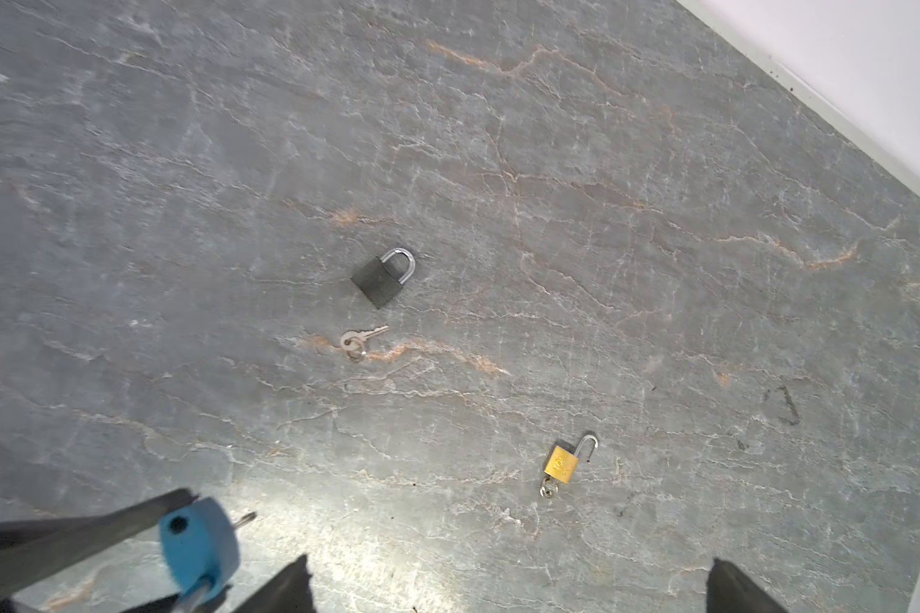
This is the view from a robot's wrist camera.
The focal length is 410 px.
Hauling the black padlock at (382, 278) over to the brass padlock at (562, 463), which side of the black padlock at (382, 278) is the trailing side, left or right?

Left

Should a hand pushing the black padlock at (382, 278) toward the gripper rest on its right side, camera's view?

No

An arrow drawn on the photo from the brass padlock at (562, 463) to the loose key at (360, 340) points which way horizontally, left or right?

Left

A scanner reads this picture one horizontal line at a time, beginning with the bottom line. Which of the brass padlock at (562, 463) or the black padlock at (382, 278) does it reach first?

The brass padlock

